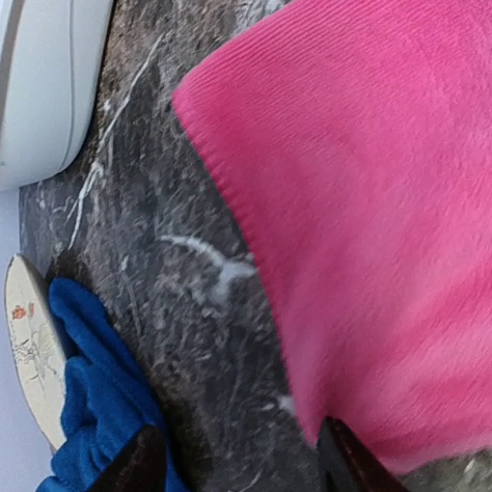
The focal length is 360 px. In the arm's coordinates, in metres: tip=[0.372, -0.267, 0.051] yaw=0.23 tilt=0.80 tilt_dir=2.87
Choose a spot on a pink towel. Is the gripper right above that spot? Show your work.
Pink towel: pixel (384, 142)
Spot straight below the gripper: (297, 403)
Offset right in the image ≈ 0.029 m
Offset up in the image ≈ 0.083 m
Image right, in the arm's axes = (cos(yaw), sin(yaw)) = (cos(0.23), sin(0.23)) = (0.974, 0.228)
Image up, in the arm's axes = (-sin(yaw), cos(yaw)) = (-0.228, 0.974)
Move = offset right · image right + offset up · image up = 0.029 · (0.974, 0.228) + 0.083 · (-0.228, 0.974) = (0.009, 0.087) m
Target = tip + move = (0.372, -0.267) + (0.009, 0.087) = (0.381, -0.180) m
Distance to move = √(0.009² + 0.087²) = 0.087 m
Lined up (within 0.02 m)? 0.087 ≥ 0.02, so no
